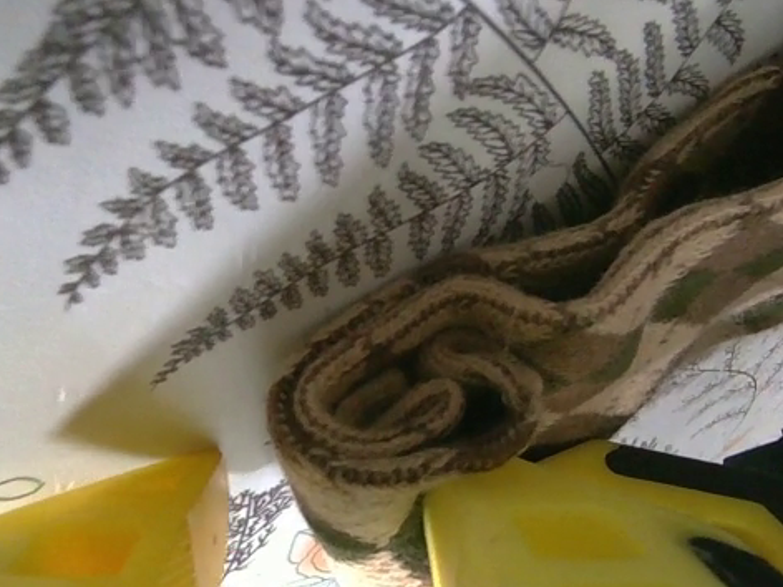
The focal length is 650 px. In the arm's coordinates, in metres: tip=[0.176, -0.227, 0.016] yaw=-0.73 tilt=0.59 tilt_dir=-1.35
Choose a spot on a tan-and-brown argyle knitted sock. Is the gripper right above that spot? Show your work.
Tan-and-brown argyle knitted sock: at (417, 403)
Where the gripper would land: (303, 433)
Offset right in the picture ≈ 0.008 m
Offset up in the picture ≈ 0.022 m
Picture right, in the arm's axes = (cos(yaw), sin(yaw)) = (cos(-0.73), sin(-0.73)) = (0.745, -0.667)
Picture up, in the arm's axes = (-sin(yaw), cos(yaw)) = (0.667, 0.745)
Move = offset right * picture right + offset up * picture up = 0.008 * (0.745, -0.667) + 0.022 * (0.667, 0.745) = (0.021, 0.011) m
Goal = tip + move = (0.176, -0.227) + (0.021, 0.011) = (0.197, -0.216) m
Length of the move = sqrt(0.021^2 + 0.011^2) = 0.024 m
Lined up (within 0.02 m)? 0.024 >= 0.02, so no
